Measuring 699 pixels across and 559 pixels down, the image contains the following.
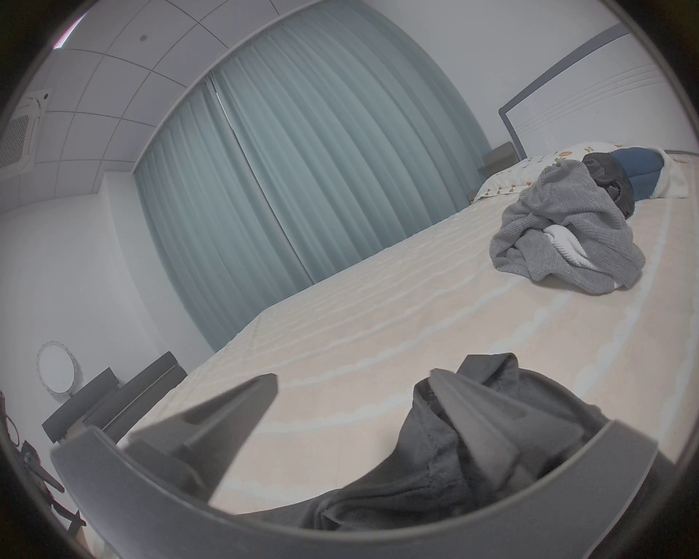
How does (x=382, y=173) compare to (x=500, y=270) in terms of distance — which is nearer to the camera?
(x=500, y=270)

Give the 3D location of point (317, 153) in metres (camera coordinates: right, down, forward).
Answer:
(-0.226, -0.908, 1.197)

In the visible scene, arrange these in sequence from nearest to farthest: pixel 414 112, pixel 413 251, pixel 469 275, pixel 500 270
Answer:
pixel 500 270
pixel 469 275
pixel 413 251
pixel 414 112

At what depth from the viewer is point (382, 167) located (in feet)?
3.865

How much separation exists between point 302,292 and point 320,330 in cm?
73.4

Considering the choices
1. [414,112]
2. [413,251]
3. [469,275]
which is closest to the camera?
[469,275]

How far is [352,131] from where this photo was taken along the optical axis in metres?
1.124

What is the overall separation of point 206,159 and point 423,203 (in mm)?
1909

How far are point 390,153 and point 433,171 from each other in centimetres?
32.7

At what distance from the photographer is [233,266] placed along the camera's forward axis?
5.064ft

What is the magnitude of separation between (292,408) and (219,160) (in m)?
1.930

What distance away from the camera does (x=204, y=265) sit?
62.60 inches

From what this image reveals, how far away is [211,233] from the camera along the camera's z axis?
1.483 metres

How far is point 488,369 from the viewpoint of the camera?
0.321 ft

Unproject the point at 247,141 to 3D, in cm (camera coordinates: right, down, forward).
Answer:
(-82.8, -112.9, 121.2)

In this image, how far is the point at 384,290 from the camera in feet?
1.444

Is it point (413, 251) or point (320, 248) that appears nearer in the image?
point (413, 251)

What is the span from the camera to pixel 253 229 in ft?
4.660

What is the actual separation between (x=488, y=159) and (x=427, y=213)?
64.7 cm

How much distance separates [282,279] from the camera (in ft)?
4.956

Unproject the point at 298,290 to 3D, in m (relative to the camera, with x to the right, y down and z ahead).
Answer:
(-0.412, 0.091, 1.518)

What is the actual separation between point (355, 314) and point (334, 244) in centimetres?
104.7

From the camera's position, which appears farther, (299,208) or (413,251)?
(299,208)
